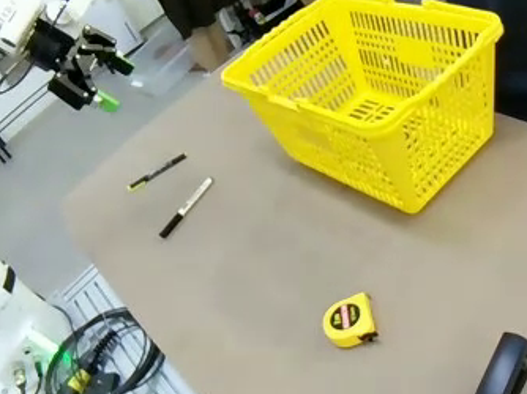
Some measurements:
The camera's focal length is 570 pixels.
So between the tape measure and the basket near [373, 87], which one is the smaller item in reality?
tape measure

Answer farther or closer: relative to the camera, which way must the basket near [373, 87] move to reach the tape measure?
closer

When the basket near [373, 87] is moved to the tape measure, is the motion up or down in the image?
down

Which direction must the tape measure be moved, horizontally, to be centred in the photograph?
left

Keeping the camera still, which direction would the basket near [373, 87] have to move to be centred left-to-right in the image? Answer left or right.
left

